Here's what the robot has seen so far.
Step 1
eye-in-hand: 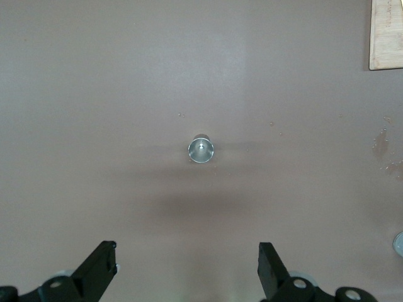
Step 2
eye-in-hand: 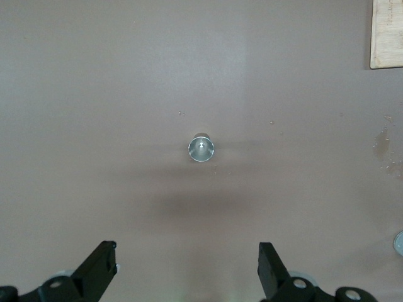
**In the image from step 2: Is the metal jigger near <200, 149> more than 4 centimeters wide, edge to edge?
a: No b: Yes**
b

